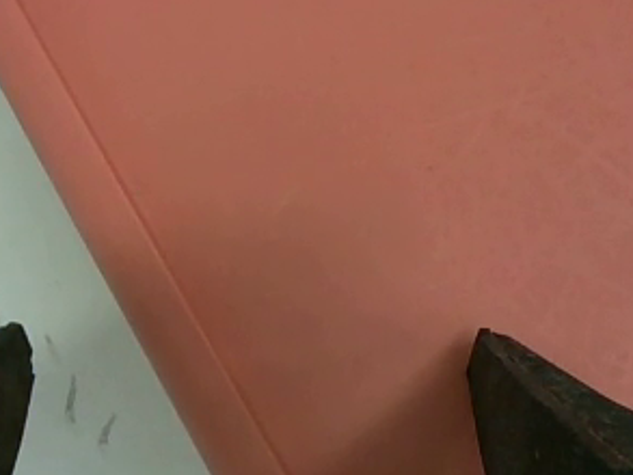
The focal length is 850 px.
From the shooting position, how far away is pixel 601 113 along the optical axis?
0.512 ft

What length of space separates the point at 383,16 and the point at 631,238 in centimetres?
6.1

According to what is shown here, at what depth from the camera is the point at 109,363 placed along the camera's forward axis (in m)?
0.30

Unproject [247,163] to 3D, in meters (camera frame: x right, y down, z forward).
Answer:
(-0.013, -0.014, 0.158)

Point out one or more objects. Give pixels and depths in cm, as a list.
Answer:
- box (495,113): 15.7 cm

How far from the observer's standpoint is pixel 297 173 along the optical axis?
158 mm

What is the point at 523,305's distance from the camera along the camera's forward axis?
6.02 inches

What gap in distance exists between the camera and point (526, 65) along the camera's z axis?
0.16m

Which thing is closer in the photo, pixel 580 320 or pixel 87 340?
pixel 580 320

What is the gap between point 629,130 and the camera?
15.5 cm

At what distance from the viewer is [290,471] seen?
0.15 metres

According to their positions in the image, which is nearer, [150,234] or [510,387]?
[510,387]

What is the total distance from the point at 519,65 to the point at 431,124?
0.02m

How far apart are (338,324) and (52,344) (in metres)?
0.18

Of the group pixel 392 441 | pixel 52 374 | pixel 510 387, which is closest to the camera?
pixel 510 387

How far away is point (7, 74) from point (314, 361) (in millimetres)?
81

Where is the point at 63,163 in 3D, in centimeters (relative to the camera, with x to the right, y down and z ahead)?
(-4.8, -1.4, 15.9)

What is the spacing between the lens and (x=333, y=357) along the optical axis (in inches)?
6.05
